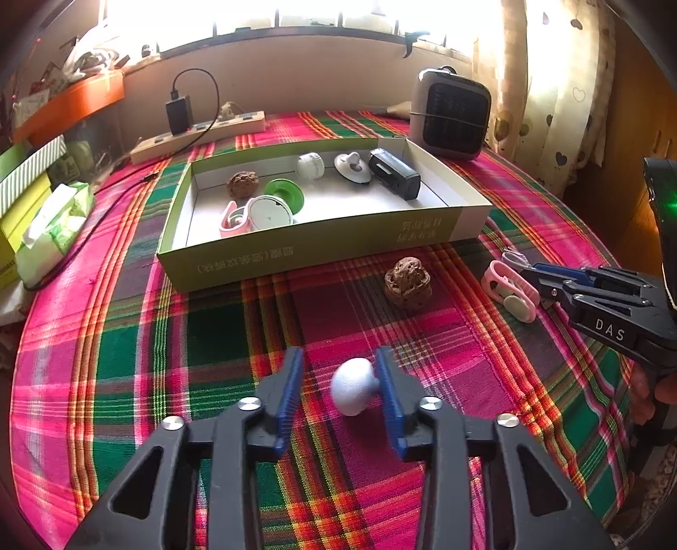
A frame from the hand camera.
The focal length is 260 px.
When the point at 257,273 and the point at 254,190 are compared by camera distance, the farther is the point at 254,190.
The estimated depth of the point at 138,182 from the camera is 249 mm.
The distance from the camera to the point at 505,200 comes out to 263 mm.
The camera is separated from the point at 526,308 by 141 mm.
The camera sees the point at 219,97 at a depth of 416 mm.
Measured point to point, the point at 526,308 and the point at 257,273 are 178 mm apart.
The z-distance from the camera to the point at 445,156 is 325 mm.
The estimated distance from the point at 219,97 to the point at 505,200 is 584 mm.
